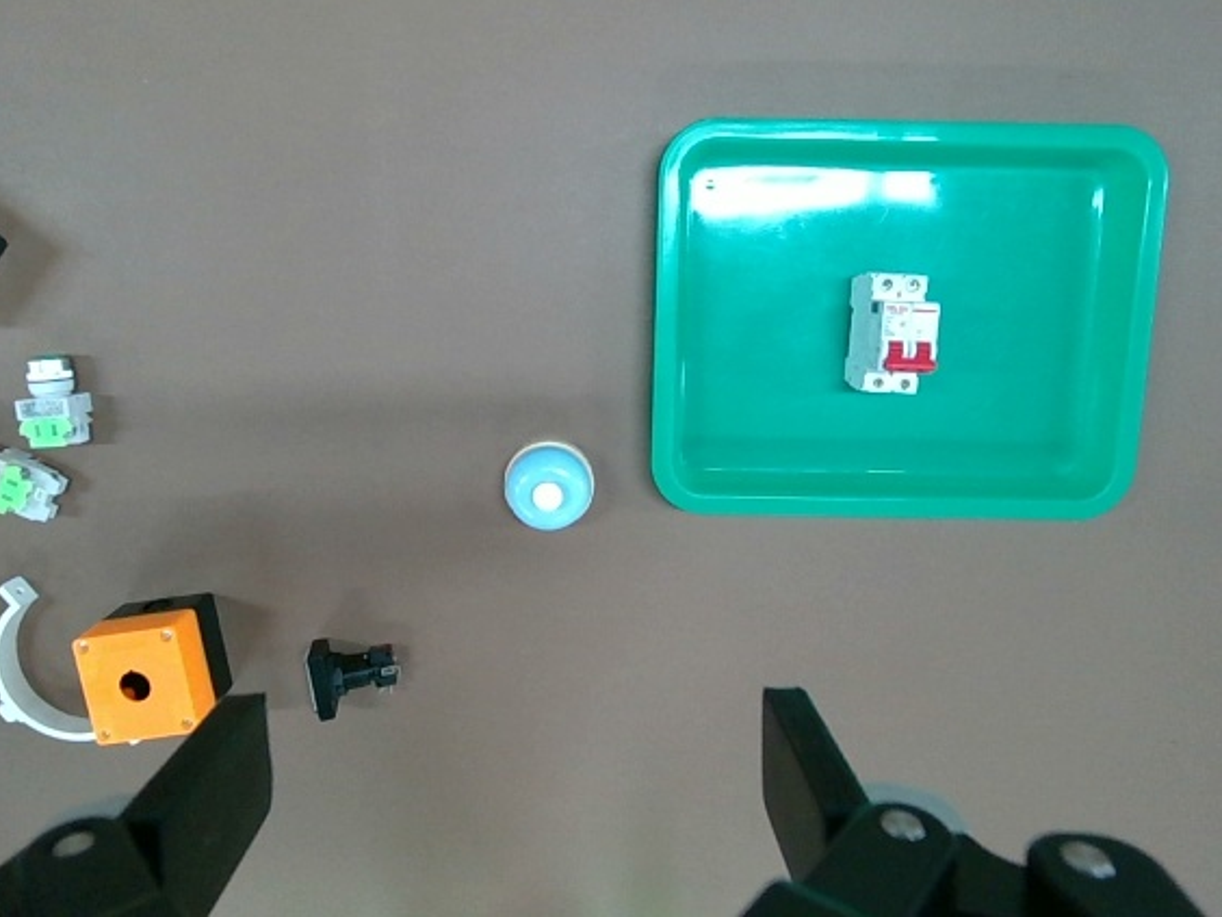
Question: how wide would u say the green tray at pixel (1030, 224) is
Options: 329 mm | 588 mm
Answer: 329 mm

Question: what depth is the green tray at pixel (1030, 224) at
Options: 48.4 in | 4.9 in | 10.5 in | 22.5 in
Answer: 22.5 in

